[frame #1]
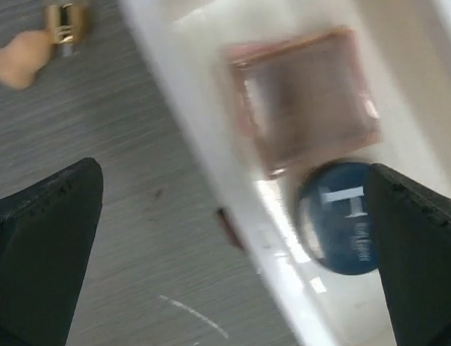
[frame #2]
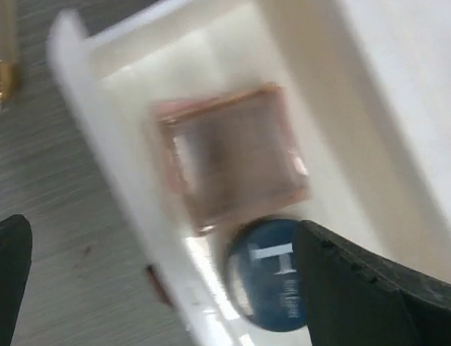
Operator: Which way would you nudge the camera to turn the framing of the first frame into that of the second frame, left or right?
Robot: Right
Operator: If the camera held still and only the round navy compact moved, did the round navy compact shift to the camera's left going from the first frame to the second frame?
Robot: Yes
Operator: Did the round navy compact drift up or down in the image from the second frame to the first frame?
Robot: Up
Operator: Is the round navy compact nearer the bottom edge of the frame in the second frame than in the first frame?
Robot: Yes
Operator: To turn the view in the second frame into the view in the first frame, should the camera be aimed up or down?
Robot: Down
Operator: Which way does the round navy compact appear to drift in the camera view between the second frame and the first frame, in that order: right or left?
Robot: Right
